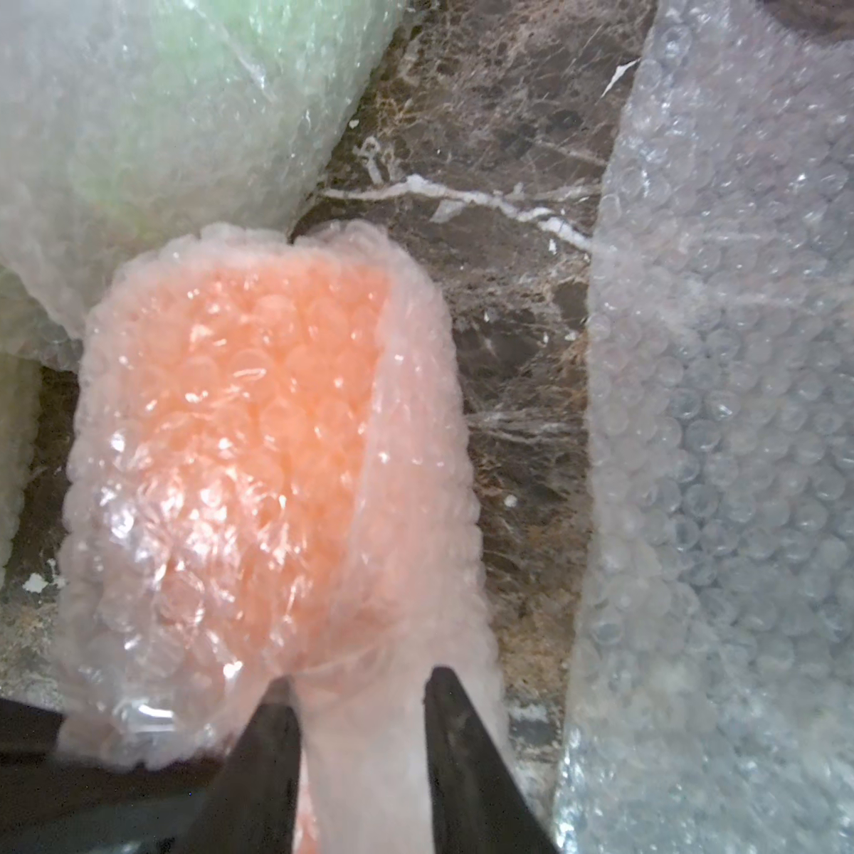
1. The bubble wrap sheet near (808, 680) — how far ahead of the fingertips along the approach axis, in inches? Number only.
1.3
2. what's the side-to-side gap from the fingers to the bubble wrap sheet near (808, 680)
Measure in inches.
5.1 right
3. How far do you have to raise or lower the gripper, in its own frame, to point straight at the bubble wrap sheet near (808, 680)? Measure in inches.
1.5 down
